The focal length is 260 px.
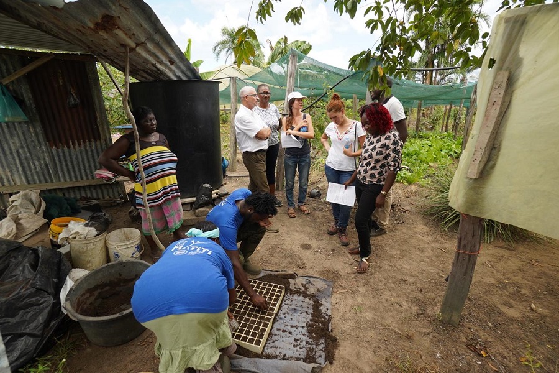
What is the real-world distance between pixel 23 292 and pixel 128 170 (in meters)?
1.29

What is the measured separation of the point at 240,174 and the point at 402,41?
552 cm

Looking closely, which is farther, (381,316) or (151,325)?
(381,316)

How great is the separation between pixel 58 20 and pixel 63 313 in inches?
86.0

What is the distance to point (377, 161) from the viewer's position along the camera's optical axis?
2.85 metres

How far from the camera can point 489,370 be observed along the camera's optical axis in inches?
78.6

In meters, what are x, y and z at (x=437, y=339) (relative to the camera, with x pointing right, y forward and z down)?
(1.36, 2.26, 1.31)

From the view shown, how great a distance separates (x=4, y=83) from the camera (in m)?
3.54

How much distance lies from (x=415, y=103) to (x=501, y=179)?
34.1ft

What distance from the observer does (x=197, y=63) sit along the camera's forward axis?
10.1 m

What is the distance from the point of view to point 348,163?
358cm

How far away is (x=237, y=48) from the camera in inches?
65.2

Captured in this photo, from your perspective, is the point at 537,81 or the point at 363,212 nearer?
the point at 537,81

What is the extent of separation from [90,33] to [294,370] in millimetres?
2864

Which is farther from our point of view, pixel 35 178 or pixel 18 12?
pixel 35 178

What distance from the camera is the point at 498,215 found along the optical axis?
171 centimetres

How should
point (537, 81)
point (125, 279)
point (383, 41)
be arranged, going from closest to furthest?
point (537, 81)
point (383, 41)
point (125, 279)

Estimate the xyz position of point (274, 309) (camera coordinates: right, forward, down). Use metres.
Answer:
(-0.04, 2.48, 1.16)

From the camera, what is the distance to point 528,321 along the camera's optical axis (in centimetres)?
244

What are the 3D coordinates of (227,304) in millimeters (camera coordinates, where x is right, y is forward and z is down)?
(-315, 1578, 706)

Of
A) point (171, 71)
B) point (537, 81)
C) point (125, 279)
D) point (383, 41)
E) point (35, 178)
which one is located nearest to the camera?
point (537, 81)

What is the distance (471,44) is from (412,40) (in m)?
0.35

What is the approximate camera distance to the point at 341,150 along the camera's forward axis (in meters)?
3.58
